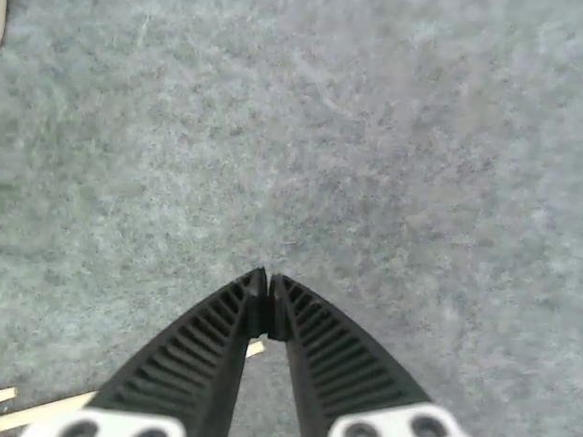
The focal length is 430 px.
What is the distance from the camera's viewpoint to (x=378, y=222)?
196 mm

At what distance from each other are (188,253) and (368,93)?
0.11 metres

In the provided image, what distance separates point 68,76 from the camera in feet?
0.64

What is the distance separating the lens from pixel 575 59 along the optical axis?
0.21m

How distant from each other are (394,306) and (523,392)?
0.07 meters

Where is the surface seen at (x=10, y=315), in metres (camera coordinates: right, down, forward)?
(-0.118, 0.041, 0.181)

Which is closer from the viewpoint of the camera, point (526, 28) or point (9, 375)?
point (9, 375)

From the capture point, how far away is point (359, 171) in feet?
0.65

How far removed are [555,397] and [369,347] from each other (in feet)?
0.49

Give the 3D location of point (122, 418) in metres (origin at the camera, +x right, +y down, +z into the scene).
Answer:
(-0.029, 0.035, 0.075)

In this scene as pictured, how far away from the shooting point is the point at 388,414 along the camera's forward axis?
0.08 m

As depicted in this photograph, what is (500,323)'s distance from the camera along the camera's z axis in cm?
19.6

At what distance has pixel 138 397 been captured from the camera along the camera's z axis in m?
0.08

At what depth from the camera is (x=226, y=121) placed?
0.648 feet

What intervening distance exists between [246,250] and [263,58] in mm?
91

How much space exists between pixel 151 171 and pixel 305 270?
8.3cm

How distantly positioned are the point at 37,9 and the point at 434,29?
18.8cm

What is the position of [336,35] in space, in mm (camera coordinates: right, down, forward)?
(22, -88, 206)

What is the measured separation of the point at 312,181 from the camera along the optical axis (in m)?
0.20

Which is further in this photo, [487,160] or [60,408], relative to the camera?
[487,160]
